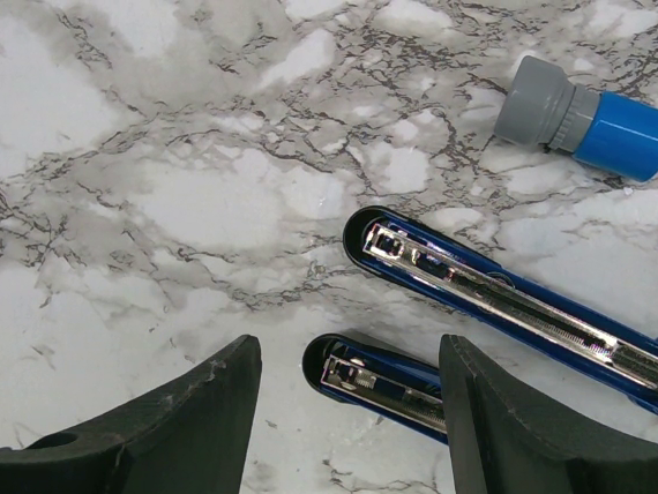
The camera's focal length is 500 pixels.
Question: Where's the blue stapler located at (529, 317) relative to the claw, left or right?
Answer: right

Question: From the camera, how far is the blue stapler located at (529, 317)? Report lengths in meters. Leave out the unit.
Answer: 0.199

Question: How far forward, along the gripper's axis, is the blue-capped cylinder located at (587, 118) from the tips of the jaws? Report lengths in meters. Leave out the unit.
Answer: 0.086

Question: Could you work out how far sideways the hand has to go to line up with the blue-capped cylinder located at (587, 118)? Report lengths in meters. Leave out the unit. Use signs: + is right.
Answer: 0.087

